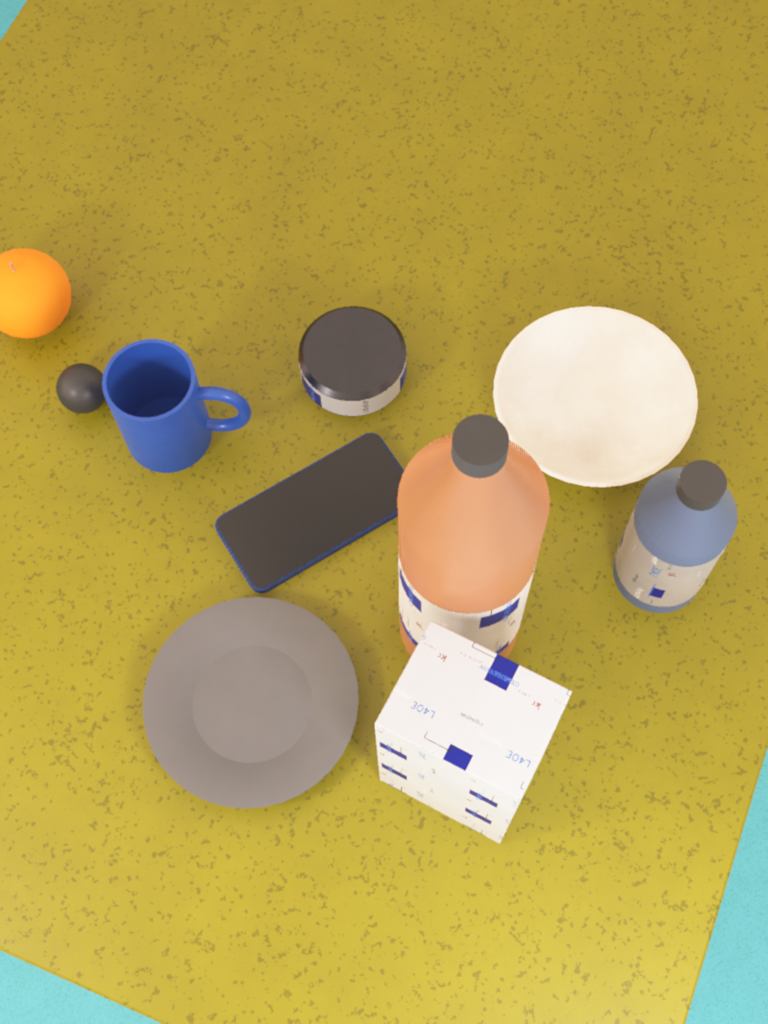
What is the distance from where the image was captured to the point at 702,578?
915 millimetres

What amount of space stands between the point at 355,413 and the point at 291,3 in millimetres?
434

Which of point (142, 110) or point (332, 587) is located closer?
point (332, 587)

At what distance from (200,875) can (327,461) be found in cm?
32.2

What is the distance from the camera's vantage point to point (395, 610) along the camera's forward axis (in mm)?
972

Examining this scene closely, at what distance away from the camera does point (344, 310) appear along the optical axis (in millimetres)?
1032

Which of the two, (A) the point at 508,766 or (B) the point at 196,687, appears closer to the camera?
(A) the point at 508,766

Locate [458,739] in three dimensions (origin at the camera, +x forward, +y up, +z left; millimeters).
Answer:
(763, -133, -44)

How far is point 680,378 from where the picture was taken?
1009 mm

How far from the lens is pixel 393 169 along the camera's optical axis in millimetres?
1127

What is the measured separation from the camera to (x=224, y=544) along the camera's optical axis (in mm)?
990

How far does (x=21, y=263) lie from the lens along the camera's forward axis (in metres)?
1.019

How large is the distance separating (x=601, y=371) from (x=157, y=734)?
1.465ft

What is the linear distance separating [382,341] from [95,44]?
1.397ft

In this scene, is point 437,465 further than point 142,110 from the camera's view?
No

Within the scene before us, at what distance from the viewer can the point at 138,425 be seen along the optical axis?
0.944 meters

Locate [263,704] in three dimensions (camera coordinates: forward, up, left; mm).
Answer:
(941, -139, 87)

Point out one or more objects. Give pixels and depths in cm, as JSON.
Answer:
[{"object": "bottle", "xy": [469, 535], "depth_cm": 72.0}, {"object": "ball", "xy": [80, 388], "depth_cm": 100.6}]
